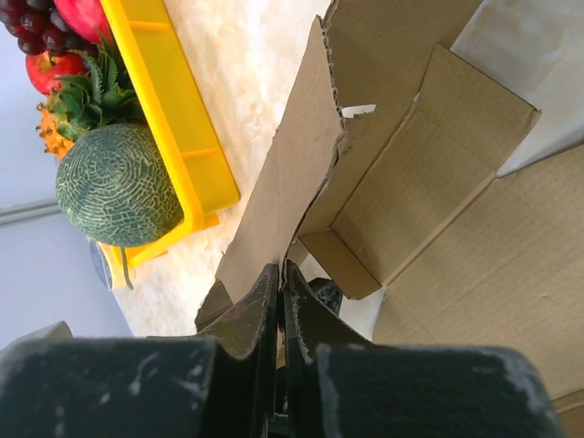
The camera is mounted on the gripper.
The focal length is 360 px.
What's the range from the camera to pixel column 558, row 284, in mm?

168

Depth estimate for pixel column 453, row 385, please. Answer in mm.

32

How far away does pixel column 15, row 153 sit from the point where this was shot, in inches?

25.8

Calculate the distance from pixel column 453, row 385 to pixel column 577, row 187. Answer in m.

0.168

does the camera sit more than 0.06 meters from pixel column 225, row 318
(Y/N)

Y.

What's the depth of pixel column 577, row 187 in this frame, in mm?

154

